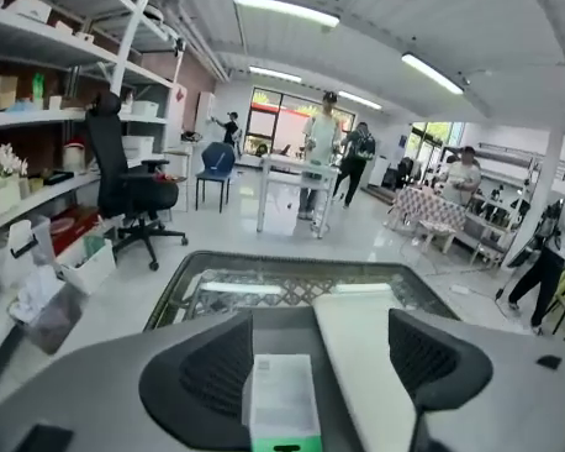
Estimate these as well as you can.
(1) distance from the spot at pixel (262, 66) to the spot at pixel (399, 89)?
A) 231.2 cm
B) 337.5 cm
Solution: B) 337.5 cm
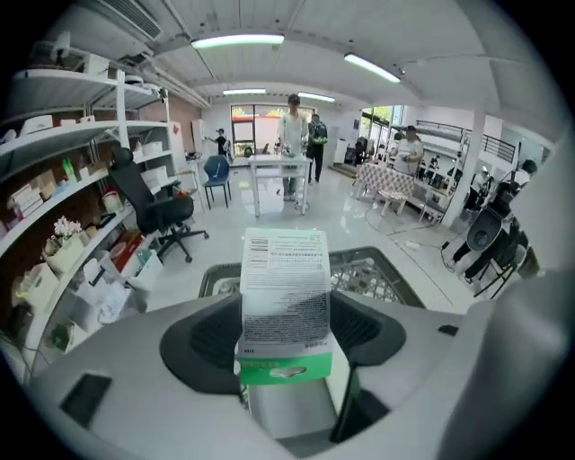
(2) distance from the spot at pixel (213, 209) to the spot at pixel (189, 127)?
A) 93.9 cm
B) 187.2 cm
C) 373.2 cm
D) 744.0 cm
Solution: C) 373.2 cm
